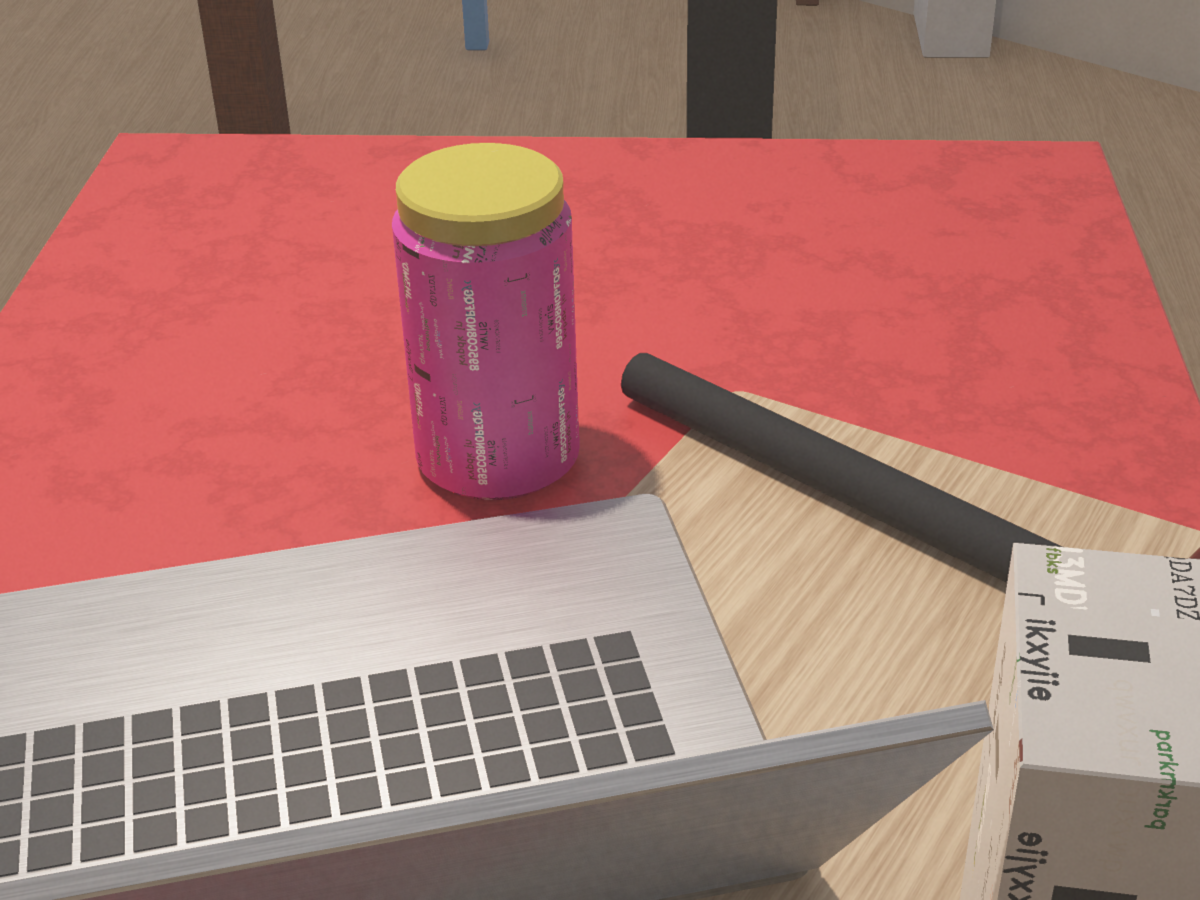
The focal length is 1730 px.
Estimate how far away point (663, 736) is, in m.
0.680
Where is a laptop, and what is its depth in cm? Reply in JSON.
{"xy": [420, 717], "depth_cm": 69.2}
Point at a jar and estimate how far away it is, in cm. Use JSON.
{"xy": [488, 318], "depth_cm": 76.3}
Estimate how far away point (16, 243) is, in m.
3.010
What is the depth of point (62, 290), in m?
0.999
